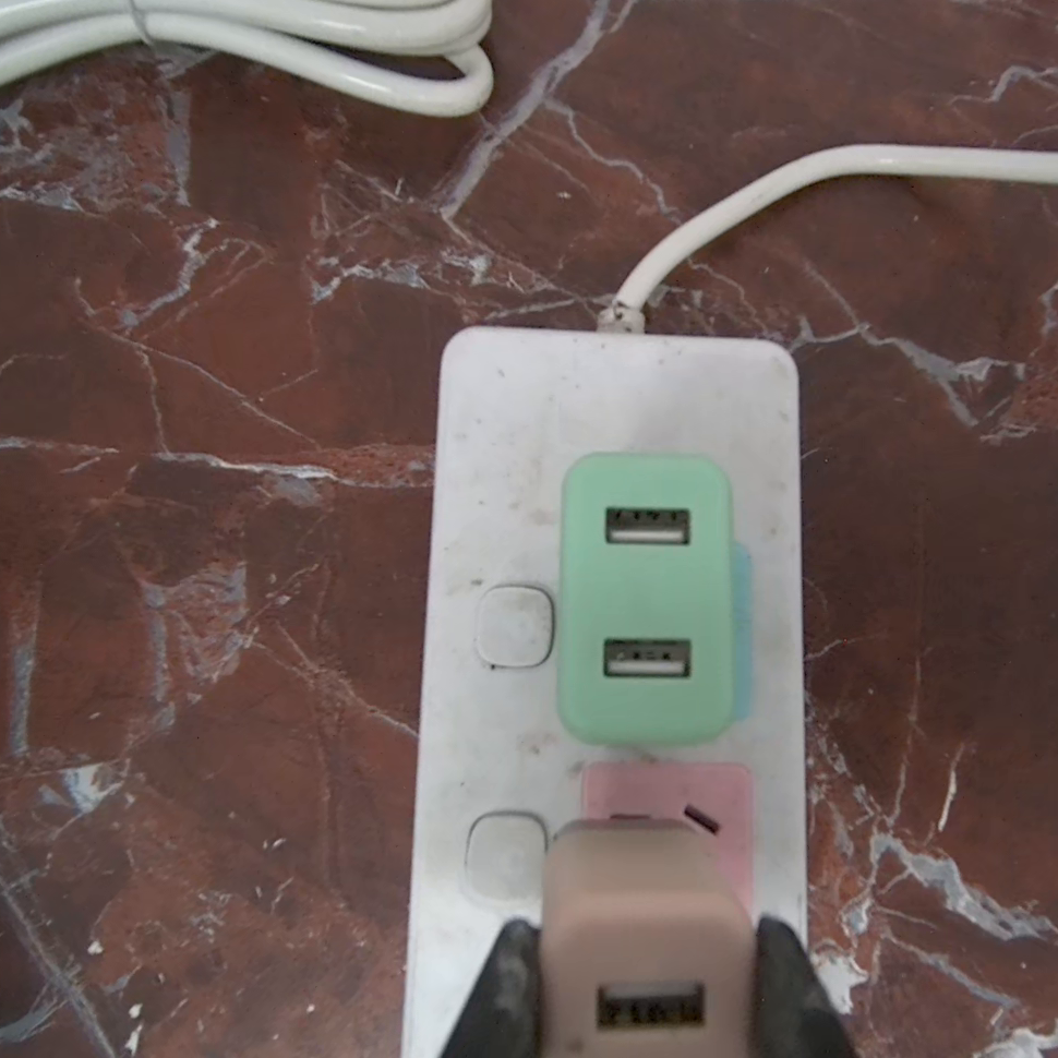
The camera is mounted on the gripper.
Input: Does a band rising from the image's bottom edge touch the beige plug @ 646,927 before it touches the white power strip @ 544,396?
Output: Yes.
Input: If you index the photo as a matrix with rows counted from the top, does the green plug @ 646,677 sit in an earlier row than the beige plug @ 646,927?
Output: Yes.
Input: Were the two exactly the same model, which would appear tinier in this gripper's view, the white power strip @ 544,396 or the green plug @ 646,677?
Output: The white power strip.
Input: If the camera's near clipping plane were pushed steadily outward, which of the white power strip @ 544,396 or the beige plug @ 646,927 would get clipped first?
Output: The beige plug.
